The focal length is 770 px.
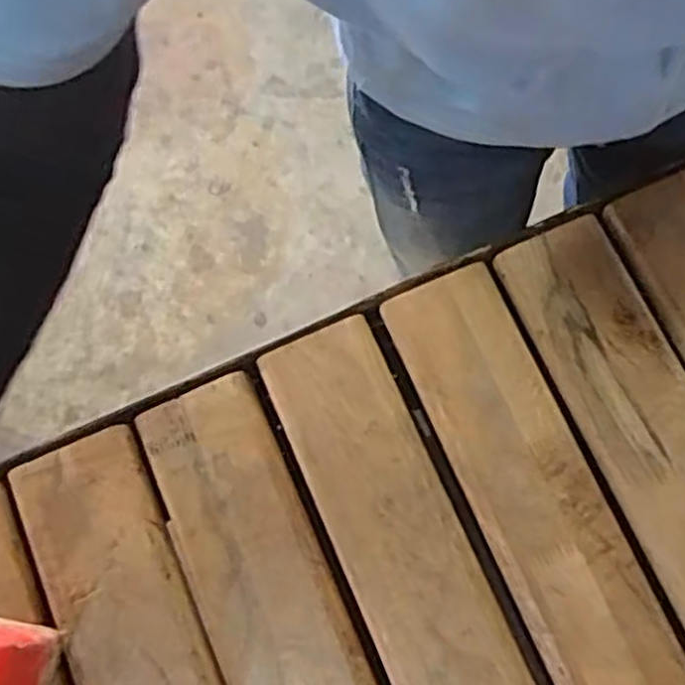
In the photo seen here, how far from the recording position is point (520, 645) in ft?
1.697

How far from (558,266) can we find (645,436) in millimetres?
150

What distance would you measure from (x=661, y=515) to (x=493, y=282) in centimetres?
21.6

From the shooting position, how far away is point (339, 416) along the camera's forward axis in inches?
22.79

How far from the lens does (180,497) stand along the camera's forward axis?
57.4 centimetres

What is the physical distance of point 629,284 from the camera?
58.5 centimetres

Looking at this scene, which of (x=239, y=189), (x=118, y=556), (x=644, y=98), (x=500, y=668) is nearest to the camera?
(x=644, y=98)

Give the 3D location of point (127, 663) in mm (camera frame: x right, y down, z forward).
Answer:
(-145, 224, 547)

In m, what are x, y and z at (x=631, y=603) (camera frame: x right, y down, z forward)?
(0.205, 0.184, 0.516)

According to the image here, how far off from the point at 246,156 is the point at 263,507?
1039mm

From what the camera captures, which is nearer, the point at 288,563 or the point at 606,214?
the point at 288,563

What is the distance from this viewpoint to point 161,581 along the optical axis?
561mm

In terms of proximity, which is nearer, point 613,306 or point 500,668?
point 500,668

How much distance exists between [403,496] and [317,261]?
2.925ft

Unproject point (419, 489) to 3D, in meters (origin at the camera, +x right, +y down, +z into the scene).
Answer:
(0.059, 0.109, 0.557)

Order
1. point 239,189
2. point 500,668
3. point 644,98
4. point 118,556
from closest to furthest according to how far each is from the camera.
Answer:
point 644,98
point 500,668
point 118,556
point 239,189

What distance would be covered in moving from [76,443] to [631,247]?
45.4 cm

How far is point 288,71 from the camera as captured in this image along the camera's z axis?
1.549 metres

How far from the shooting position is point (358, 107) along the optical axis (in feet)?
1.801

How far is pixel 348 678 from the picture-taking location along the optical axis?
1.722 ft

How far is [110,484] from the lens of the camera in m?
0.581

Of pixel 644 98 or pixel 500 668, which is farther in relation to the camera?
pixel 500 668

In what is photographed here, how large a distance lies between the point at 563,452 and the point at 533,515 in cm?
5.2
